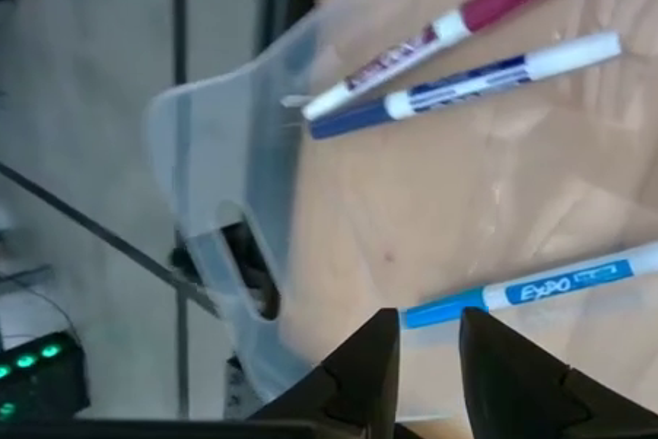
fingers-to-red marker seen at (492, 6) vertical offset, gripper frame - 8 cm up
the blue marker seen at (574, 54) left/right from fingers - 5 cm to the right
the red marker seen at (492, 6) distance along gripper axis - 9 cm
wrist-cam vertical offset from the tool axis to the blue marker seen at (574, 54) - 6 cm up
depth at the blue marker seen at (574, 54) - 16 cm
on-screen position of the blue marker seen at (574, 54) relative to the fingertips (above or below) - Above
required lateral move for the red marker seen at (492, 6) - Right
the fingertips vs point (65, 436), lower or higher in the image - Higher
